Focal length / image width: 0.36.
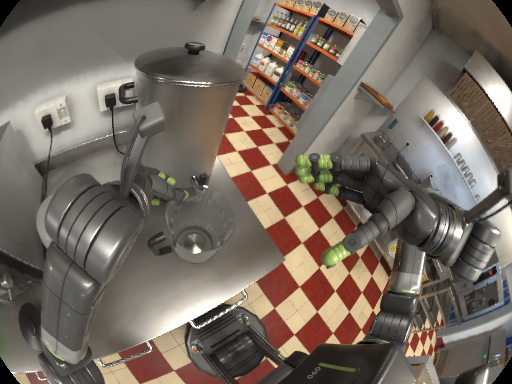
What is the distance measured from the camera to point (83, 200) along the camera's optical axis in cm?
8.7

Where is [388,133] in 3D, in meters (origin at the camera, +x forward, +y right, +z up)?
(1.907, 1.759, 0.777)

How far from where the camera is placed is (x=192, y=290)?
41.8cm

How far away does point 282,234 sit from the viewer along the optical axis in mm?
1691

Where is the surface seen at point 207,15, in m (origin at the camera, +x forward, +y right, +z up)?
(0.370, -0.152, 0.553)

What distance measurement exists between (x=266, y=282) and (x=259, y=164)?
1.284 metres

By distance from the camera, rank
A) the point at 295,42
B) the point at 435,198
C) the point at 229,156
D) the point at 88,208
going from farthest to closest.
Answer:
the point at 295,42 > the point at 229,156 > the point at 435,198 > the point at 88,208

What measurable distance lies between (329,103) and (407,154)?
4.571 feet

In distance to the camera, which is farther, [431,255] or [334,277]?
[334,277]

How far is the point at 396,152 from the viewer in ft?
6.185

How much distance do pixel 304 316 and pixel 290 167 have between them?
5.099ft

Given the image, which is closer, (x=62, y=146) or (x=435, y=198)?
(x=435, y=198)

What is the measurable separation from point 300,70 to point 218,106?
8.132 ft

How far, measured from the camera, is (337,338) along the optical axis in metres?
1.233

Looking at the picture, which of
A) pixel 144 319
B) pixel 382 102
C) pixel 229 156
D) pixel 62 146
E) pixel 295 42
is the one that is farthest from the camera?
pixel 295 42

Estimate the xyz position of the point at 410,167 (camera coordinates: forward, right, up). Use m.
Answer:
(1.780, 2.012, 0.319)

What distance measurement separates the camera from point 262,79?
2865 mm

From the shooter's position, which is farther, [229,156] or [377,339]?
[229,156]

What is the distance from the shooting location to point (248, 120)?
8.354 feet

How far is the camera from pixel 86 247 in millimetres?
80

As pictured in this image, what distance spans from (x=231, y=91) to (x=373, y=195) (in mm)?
294

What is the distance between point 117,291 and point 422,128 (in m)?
2.883

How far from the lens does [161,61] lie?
0.765 ft
